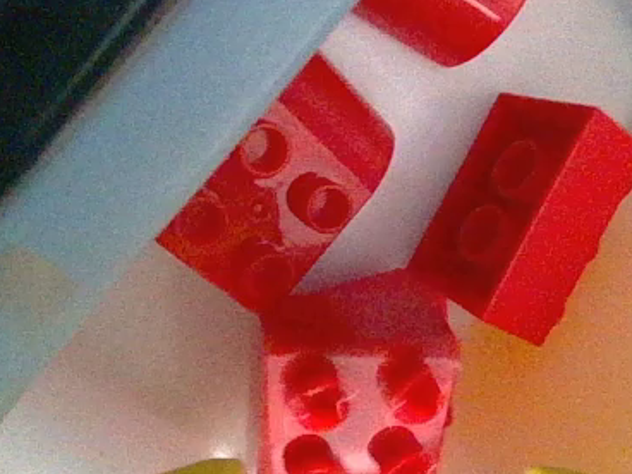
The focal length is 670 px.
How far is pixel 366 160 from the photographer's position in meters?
0.120

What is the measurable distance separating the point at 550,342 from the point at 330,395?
64 millimetres

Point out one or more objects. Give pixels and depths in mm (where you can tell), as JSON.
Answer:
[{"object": "bricks", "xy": [528, 212], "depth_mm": 125}, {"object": "white bin", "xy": [169, 134]}]

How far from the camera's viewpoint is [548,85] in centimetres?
15.6

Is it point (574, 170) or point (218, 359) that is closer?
point (574, 170)

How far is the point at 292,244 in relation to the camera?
118 mm

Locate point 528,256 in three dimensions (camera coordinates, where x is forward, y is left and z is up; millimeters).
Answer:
(125, -41, -4)

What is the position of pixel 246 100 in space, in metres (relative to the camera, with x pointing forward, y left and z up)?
(0.062, 0.006, 0.012)

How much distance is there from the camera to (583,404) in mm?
136

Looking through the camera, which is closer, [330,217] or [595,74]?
[330,217]

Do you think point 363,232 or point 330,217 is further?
point 363,232

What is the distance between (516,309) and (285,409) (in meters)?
0.050

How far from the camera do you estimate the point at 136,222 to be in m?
0.062

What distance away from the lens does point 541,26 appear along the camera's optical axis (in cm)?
14.9

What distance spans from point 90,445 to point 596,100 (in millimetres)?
144

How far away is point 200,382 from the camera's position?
5.82 inches

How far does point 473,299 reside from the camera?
5.08 inches

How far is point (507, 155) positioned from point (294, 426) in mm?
69
